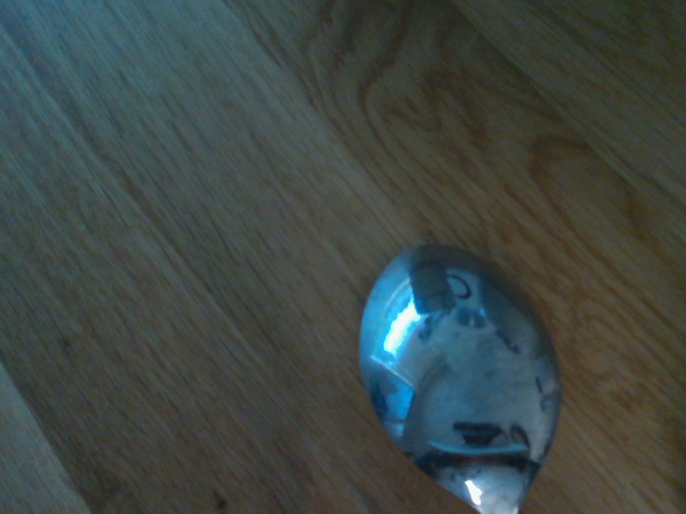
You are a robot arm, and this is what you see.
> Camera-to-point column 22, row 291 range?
18.6 cm or so.
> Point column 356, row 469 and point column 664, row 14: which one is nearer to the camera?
Should be point column 356, row 469.
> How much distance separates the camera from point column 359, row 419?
17.3 cm from the camera.
